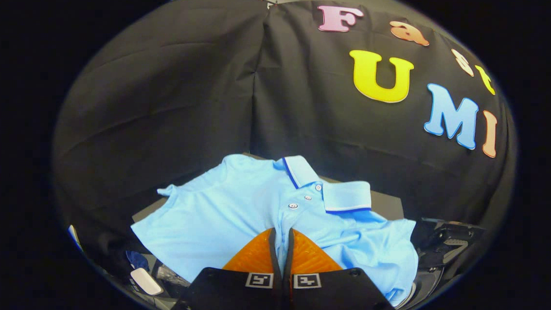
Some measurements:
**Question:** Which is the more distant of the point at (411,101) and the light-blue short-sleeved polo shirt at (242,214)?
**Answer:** the point at (411,101)

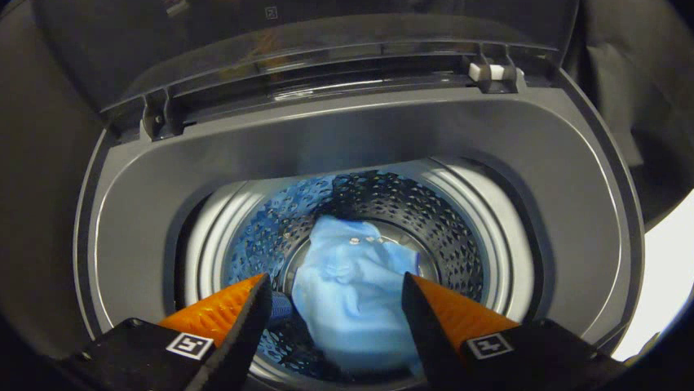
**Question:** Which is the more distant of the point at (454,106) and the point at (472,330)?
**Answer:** the point at (454,106)

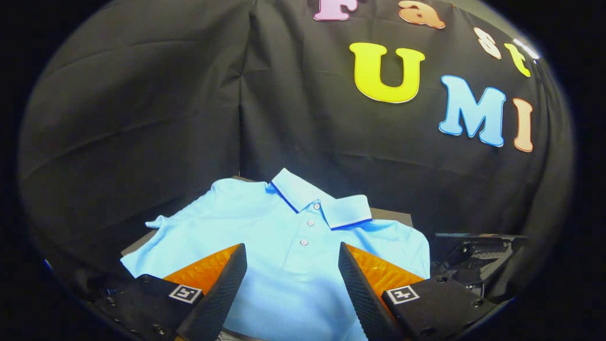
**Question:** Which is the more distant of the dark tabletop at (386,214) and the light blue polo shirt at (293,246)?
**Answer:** the dark tabletop

